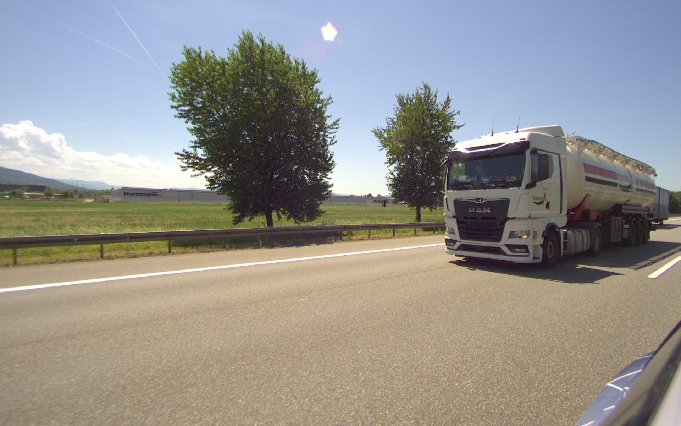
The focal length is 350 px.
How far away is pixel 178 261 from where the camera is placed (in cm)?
978

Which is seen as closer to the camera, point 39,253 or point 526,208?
point 526,208

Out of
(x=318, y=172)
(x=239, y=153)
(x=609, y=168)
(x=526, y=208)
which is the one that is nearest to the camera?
(x=526, y=208)

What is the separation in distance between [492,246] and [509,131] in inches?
121

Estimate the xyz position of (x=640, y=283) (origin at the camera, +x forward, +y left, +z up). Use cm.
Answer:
(712, -616, -144)

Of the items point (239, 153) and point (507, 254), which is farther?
point (239, 153)

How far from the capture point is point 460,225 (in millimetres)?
10111

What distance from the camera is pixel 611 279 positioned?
24.3ft

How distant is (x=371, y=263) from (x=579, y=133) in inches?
304

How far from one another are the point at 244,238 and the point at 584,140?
43.9 ft

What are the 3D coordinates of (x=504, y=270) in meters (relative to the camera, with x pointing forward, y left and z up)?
(8.45, -4.06, -1.42)

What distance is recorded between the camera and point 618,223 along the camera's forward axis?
506 inches

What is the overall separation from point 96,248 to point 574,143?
637 inches

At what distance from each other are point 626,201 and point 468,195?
31.3 ft

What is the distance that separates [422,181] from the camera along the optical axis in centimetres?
2896

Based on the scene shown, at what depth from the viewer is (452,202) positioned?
10.3m

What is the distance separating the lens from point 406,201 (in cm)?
3042

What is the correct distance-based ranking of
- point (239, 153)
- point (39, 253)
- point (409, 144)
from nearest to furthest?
point (39, 253) → point (239, 153) → point (409, 144)

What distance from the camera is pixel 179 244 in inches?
555

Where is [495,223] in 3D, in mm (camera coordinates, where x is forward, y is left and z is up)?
(9438, -4279, -381)

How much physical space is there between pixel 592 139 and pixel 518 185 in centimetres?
482

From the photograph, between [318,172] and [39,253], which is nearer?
[39,253]

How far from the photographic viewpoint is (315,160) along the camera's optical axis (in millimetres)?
21807
